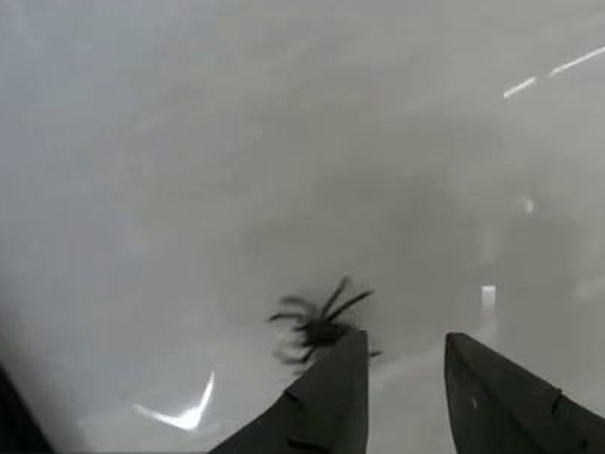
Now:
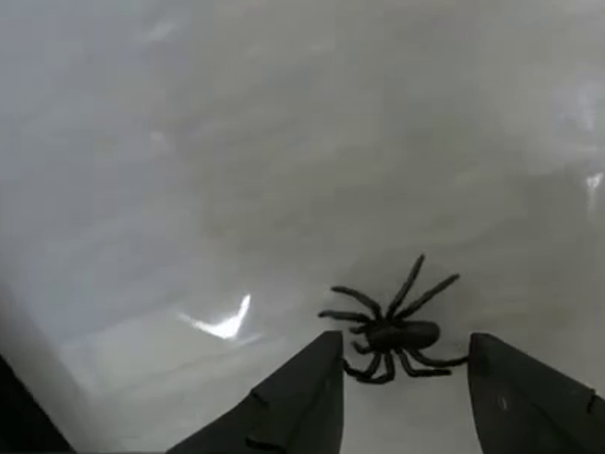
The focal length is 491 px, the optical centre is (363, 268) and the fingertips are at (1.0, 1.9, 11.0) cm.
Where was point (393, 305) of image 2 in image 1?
[326, 307]
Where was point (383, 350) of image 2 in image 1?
[318, 344]
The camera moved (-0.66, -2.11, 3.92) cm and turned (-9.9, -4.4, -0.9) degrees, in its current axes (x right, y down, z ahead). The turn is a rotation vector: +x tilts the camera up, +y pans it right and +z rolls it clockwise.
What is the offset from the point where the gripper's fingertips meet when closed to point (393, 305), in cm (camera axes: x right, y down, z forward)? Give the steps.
In image 1: (326, 307)
Lens distortion: small
Corrected for the turn = (326, 307) rotated by (9.9, 4.4, 0.9) degrees = (364, 222)
Parallax in y = 222 - 305 = -83 px
Pixels from centre = 222 - 268 = -46 px
Depth = (focal length · move down - pixels from centre · move ahead) / parallax = (491 · (-2.11) - (-46) · 3.92) / (-83) = (-1036.01 - (-180.32)) / (-83) = -855.69 / (-83) = 10.3 cm
Right of the camera = (x - centre x) · depth / focal length = (393 - 363) · 10.3 / 491 = 0.6 cm
Down from the camera = (y - centre y) · depth / focal length = (305 - 268) · 10.3 / 491 = 0.8 cm
Offset = (right, down, depth) - fingertips = (0.6, 0.8, 10.3) - (1.0, 1.9, 11.0) = (-0.4, -1.1, -0.7) cm
Between the fingers? maybe
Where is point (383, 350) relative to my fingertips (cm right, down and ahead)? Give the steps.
In image 1: (318, 344)
Lens distortion: small
Corrected for the turn = (318, 344) rotated by (9.9, 4.4, 0.9) degrees = (356, 258)
Parallax in y = 258 - 350 = -92 px
Pixels from centre = 258 - 268 = -10 px
Depth = (focal length · move down - pixels from centre · move ahead) / parallax = (491 · (-2.11) - (-10) · 3.92) / (-92) = (-1036.01 - (-39.2)) / (-92) = -996.81 / (-92) = 10.8 cm
Right of the camera = (x - centre x) · depth / focal length = (383 - 363) · 10.8 / 491 = 0.4 cm
Down from the camera = (y - centre y) · depth / focal length = (350 - 268) · 10.8 / 491 = 1.8 cm
Offset = (right, down, depth) - fingertips = (0.4, 1.8, 10.8) - (1.0, 1.9, 11.0) = (-0.6, -0.1, -0.2) cm
Between the fingers? yes
